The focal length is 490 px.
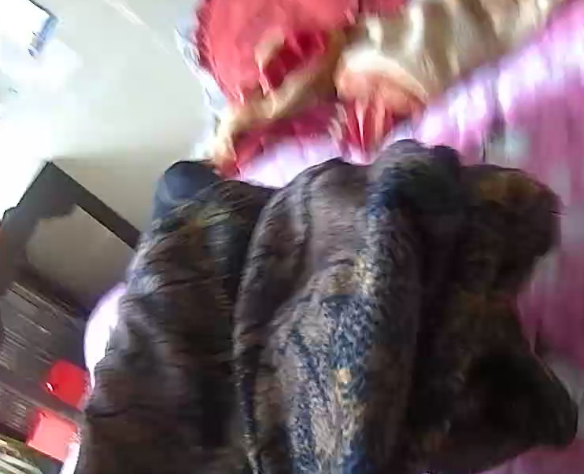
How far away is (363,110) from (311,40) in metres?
0.100

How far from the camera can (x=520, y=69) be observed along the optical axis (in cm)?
29.2

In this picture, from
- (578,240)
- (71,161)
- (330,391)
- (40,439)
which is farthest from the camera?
(71,161)

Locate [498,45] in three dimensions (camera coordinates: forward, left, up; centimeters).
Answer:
(32.0, -14.8, 15.0)

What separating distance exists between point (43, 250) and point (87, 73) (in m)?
1.044

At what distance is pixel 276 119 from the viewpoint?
1.419 feet

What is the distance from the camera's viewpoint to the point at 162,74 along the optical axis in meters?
1.411

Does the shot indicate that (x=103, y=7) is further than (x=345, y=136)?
Yes

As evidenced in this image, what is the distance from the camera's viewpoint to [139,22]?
50.59 inches

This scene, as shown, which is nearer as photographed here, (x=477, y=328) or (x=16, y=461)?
(x=477, y=328)

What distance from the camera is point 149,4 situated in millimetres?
1240

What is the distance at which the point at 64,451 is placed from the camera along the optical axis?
1480 mm

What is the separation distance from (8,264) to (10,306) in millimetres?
825

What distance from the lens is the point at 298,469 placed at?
0.086 metres

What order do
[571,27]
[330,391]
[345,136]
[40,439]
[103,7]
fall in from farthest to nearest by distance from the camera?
[40,439] > [103,7] > [345,136] > [571,27] > [330,391]

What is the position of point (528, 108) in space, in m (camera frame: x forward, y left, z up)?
(0.257, -0.136, 0.082)

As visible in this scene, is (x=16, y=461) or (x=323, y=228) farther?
(x=16, y=461)

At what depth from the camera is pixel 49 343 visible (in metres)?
2.270

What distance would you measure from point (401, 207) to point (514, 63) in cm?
27.7

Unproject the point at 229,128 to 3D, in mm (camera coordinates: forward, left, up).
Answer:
(463, 61, 107)

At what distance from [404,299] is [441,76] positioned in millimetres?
286

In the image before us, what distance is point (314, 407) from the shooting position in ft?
0.287
